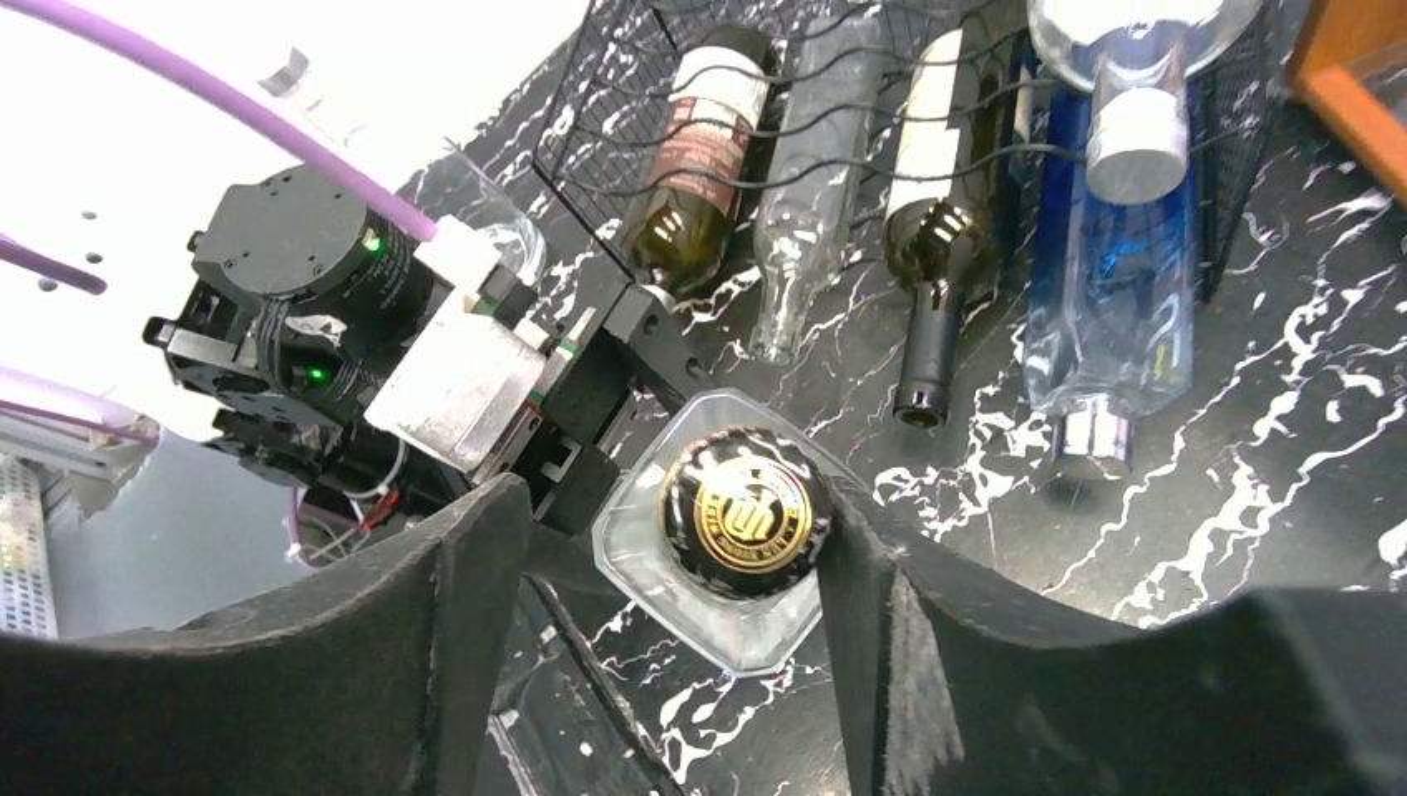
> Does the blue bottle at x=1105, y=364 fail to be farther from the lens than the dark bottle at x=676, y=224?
yes
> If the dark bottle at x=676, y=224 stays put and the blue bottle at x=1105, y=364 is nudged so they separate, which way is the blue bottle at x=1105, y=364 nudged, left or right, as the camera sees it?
right
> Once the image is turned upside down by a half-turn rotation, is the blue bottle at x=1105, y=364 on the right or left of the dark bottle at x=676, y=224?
left
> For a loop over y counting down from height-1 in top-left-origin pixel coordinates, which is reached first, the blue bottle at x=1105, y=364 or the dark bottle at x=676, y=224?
the blue bottle
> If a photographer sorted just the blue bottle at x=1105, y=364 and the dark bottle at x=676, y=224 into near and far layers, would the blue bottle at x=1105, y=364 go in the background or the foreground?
the foreground
